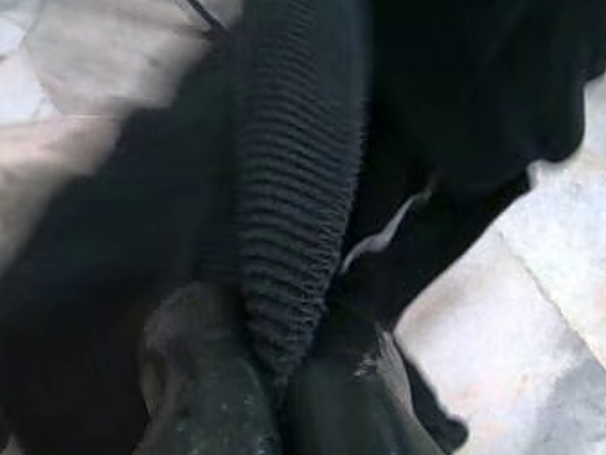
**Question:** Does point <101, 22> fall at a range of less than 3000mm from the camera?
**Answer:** yep

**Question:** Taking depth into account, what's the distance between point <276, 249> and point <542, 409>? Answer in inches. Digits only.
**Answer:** 34.8

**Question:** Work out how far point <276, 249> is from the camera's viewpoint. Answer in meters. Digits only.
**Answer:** 0.079

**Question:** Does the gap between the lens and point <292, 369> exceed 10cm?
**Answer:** nope

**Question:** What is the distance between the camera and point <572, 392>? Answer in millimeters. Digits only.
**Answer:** 901

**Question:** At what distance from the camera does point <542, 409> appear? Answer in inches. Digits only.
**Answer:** 35.0

